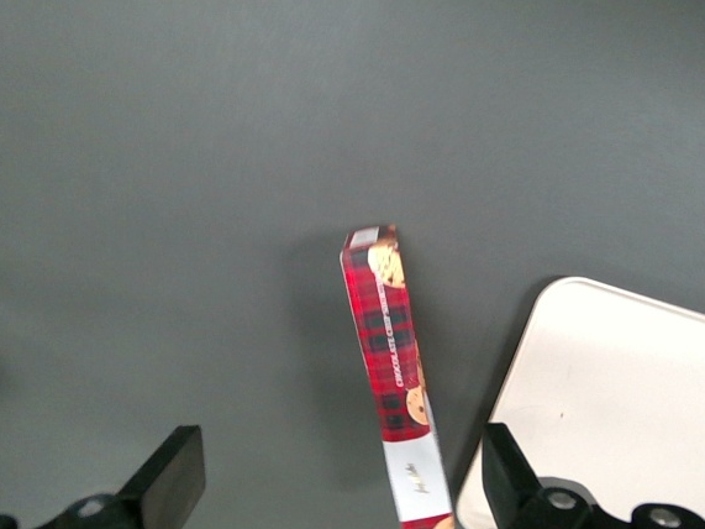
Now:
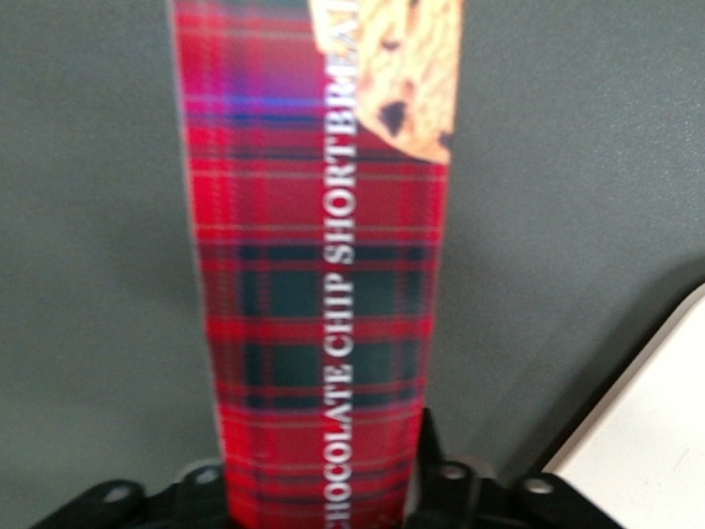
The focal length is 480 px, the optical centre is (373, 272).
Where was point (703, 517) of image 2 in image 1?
[594, 399]
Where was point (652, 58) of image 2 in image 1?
[483, 221]
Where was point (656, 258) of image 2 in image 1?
[517, 289]
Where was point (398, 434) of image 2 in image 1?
[415, 364]
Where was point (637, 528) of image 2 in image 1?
[563, 412]
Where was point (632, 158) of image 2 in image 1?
[490, 255]
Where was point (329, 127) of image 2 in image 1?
[379, 293]
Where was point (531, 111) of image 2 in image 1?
[445, 251]
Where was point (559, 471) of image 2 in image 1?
[512, 391]
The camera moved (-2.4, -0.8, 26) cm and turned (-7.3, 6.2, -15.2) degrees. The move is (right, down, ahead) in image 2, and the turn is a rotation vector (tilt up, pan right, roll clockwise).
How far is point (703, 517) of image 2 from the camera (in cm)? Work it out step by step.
Match in image 1: (594, 399)
Lens distortion: small
With the camera's turn undone = (594, 399) rotated by (7.3, -6.2, 15.2) degrees = (499, 375)
Disparity in x = 499 − 703 = -204 px
Pixels from centre = 499 − 373 = 126 px
Depth = (focal length × move right − pixels from centre × move ahead) / disparity = (480 × (-2.4) − 126 × 26) / (-204) = (-1152 − 3276) / (-204) = -4428 / (-204) = 21.7 cm
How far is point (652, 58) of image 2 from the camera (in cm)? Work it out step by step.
Match in image 1: (483, 221)
Lens distortion: small
With the camera's turn undone = (483, 221) rotated by (7.3, -6.2, 15.2) degrees = (449, 184)
Disparity in x = 449 − 652 = -203 px
Pixels from centre = 449 − 373 = 76 px
Depth = (focal length × move right − pixels from centre × move ahead) / disparity = (480 × (-2.4) − 76 × 26) / (-203) = (-1152 − 1976) / (-203) = -3128 / (-203) = 15.4 cm
